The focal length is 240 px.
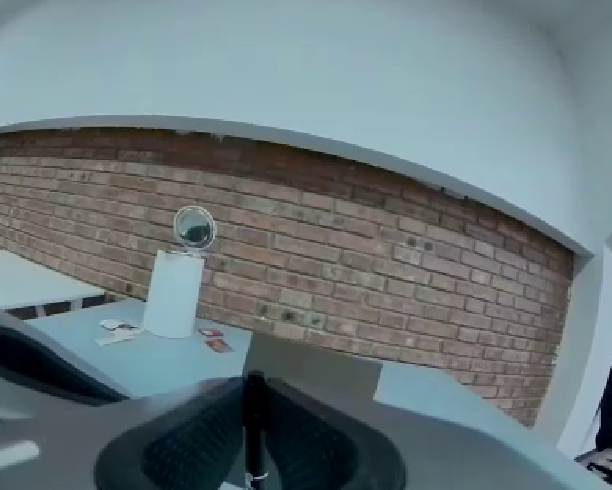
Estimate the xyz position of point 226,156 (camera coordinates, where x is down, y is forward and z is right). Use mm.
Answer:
(-325, 798, -275)

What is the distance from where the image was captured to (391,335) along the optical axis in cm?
80.4

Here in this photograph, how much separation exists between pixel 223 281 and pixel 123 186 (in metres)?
0.558

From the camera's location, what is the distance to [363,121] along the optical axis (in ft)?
2.402

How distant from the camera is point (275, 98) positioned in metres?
0.703

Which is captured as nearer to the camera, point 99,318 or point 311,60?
point 99,318

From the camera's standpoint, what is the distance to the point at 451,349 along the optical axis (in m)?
0.828

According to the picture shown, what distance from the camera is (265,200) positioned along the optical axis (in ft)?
2.621

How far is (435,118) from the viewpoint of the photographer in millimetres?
776

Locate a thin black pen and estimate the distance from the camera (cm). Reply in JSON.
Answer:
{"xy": [255, 482], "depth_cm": 9.2}

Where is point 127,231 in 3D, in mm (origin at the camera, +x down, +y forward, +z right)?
(-62, 723, -653)

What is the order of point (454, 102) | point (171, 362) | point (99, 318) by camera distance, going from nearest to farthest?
point (171, 362), point (99, 318), point (454, 102)

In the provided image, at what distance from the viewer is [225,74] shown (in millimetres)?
691

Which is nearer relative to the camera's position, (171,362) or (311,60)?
(171,362)

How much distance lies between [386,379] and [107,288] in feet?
3.318

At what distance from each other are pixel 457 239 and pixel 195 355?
0.968 metres

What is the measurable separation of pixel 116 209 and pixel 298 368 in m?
0.901

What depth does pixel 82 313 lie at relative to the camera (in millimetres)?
424
